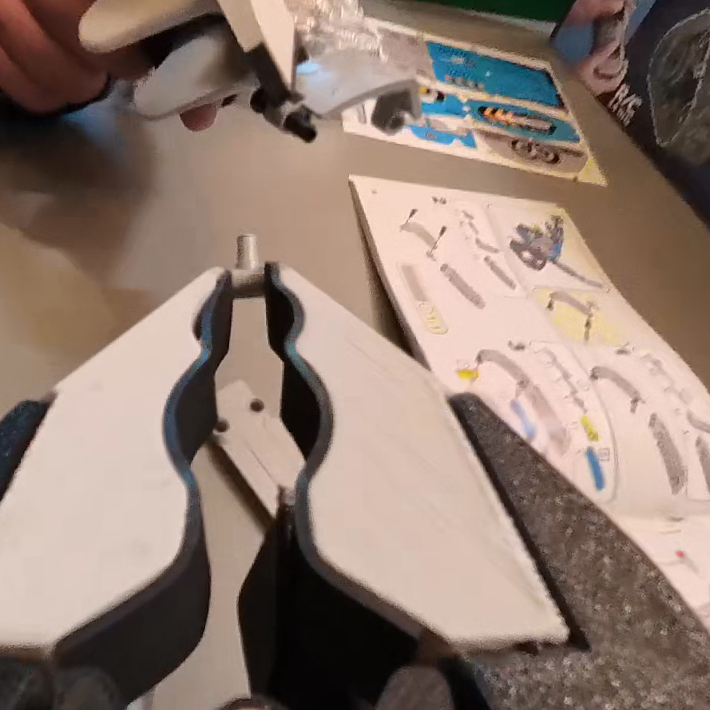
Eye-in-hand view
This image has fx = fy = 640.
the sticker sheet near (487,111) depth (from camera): 416 millimetres.
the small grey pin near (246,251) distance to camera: 154 millimetres.
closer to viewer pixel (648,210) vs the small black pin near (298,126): The small black pin near (298,126).
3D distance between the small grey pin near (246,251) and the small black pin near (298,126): 38 millimetres.
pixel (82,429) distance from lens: 84 millimetres.
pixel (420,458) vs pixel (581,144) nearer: Pixel (420,458).
